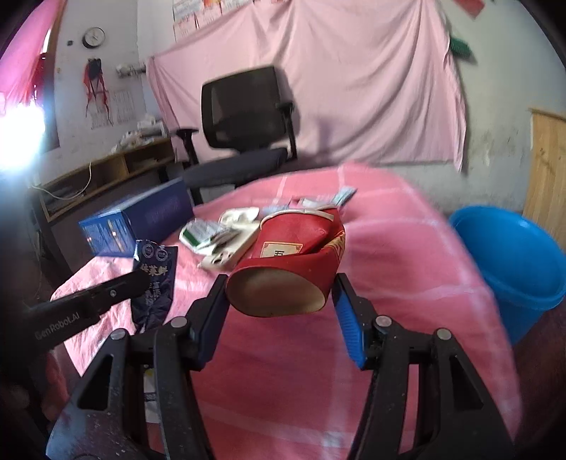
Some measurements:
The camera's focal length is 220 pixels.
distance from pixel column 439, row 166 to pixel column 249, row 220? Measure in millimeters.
1281 millimeters

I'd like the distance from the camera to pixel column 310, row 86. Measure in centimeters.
98.8 centimeters

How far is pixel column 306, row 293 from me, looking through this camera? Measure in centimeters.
9.6 centimeters

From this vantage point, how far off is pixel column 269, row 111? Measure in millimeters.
1027 millimeters

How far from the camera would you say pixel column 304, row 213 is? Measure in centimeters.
13.4 centimeters

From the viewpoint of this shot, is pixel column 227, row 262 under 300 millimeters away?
yep

